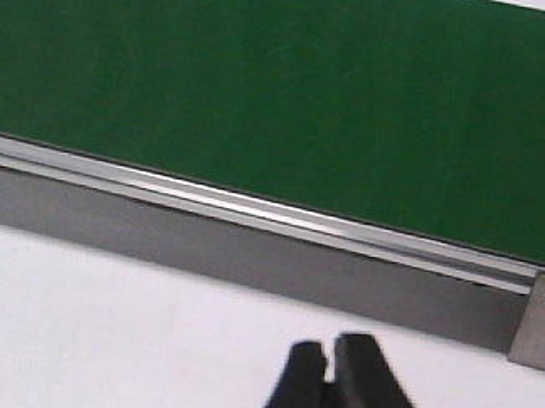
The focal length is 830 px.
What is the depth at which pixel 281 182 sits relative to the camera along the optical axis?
33.4 centimetres

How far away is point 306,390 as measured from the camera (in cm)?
9.6

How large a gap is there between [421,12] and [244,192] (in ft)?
0.446

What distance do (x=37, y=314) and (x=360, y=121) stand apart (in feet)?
0.556

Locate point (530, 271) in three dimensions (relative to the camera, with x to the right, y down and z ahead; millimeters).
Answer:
(98, 25, 309)

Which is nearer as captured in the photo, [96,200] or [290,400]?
[290,400]

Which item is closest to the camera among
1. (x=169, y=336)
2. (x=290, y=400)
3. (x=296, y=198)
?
(x=290, y=400)

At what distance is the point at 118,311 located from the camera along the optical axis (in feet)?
1.260

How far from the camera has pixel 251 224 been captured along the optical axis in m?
0.337

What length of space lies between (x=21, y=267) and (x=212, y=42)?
0.139m

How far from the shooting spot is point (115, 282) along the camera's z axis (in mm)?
393

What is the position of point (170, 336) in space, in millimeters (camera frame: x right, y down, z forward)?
(-45, 59, 375)

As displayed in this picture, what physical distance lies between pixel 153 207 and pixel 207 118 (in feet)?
0.146

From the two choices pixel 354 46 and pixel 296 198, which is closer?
pixel 296 198

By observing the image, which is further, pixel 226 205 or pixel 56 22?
pixel 56 22

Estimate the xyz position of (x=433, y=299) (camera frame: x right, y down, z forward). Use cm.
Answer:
(7.4, 4.4, 37.7)

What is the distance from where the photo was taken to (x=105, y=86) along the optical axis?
1.221 ft

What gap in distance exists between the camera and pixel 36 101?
1.207 feet

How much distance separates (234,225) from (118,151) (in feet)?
0.187

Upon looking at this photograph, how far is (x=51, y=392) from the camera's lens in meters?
0.362

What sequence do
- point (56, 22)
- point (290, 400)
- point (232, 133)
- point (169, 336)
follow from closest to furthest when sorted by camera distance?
point (290, 400), point (232, 133), point (169, 336), point (56, 22)

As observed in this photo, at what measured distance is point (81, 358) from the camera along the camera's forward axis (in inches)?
14.59

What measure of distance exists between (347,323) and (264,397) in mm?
50
